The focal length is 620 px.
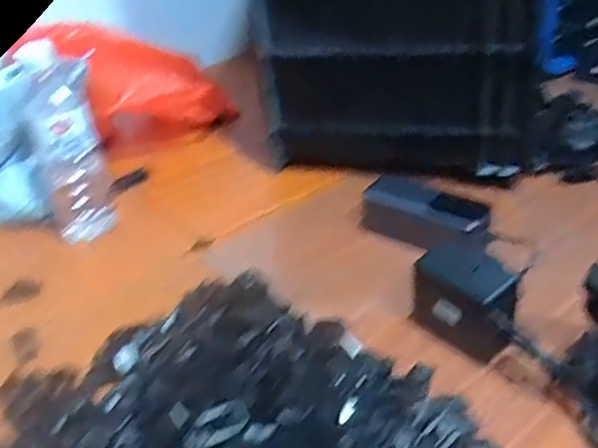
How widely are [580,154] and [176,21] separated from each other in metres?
0.65

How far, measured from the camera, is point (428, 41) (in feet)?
2.18

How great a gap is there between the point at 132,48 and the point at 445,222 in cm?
53.5

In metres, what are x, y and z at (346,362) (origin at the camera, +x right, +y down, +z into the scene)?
(0.037, 0.109, 0.488)

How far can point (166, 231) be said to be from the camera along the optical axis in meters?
0.71

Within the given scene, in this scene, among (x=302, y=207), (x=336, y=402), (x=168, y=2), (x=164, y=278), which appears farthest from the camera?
(x=168, y=2)

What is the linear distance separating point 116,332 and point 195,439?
0.19 m

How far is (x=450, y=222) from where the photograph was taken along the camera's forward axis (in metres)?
0.61

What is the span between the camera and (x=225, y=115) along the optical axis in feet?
3.08

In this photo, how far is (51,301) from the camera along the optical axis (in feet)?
2.06

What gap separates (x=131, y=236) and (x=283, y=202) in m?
0.18

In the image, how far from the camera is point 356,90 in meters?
0.72

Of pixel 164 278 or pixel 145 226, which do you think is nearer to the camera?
pixel 164 278

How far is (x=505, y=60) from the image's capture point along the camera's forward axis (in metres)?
0.67

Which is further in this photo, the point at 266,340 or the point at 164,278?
the point at 164,278

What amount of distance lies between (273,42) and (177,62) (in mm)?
246

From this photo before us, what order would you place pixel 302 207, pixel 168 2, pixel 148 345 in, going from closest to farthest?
pixel 148 345 → pixel 302 207 → pixel 168 2

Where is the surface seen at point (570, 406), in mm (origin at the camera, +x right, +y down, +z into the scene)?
(207, 140, 474)

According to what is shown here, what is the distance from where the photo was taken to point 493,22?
64.0 centimetres

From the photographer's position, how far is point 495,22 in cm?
64.1

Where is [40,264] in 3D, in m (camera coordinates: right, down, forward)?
(-0.286, 0.045, 0.684)

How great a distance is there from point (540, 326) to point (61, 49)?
27.41 inches
